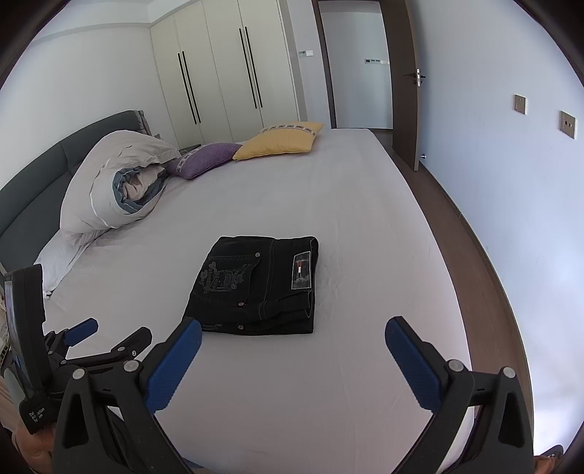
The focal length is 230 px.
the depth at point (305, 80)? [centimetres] 184.8cm
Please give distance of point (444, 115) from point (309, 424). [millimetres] 1760mm
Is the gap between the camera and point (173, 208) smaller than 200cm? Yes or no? yes
